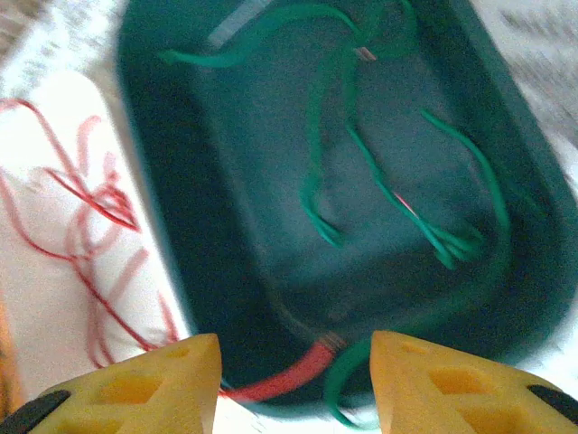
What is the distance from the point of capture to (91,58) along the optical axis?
1.040 feet

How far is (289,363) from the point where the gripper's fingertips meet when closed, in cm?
10.5

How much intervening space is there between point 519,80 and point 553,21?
2.8 cm

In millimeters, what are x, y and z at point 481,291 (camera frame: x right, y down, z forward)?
(90, 35, 166)

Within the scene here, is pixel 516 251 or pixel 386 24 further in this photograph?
pixel 386 24

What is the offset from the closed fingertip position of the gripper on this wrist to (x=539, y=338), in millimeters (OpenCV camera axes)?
(76, 2, 16)

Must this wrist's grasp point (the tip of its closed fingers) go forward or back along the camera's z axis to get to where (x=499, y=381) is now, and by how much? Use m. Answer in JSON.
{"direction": "back", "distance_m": 0.028}

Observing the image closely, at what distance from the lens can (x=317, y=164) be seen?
21.0 centimetres

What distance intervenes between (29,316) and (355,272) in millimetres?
242

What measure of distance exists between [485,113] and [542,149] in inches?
1.37

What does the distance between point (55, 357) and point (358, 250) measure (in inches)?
9.43

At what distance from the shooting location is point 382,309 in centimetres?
19.1

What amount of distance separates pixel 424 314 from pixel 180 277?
0.413 feet

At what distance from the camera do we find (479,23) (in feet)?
0.379

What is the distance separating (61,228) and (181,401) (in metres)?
0.298

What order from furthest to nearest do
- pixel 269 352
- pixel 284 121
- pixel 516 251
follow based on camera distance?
pixel 284 121 > pixel 269 352 > pixel 516 251

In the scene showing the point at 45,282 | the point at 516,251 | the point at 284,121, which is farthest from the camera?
the point at 45,282

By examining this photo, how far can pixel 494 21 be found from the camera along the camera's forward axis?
171mm

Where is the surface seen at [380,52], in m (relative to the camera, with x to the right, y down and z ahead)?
(0.049, -0.090, 0.192)

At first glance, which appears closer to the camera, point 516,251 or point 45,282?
point 516,251

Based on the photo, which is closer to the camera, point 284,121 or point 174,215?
point 174,215

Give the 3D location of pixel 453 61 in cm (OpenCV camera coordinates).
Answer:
(6.8, -6.5, 14.6)

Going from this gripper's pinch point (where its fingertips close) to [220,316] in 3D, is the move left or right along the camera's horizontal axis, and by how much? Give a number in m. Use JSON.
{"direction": "left", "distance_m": 0.039}

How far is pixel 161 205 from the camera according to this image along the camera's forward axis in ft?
0.610

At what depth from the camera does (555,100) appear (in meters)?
0.159

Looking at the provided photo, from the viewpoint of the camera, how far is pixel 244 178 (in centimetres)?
23.3

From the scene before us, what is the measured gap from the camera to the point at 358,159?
0.199 meters
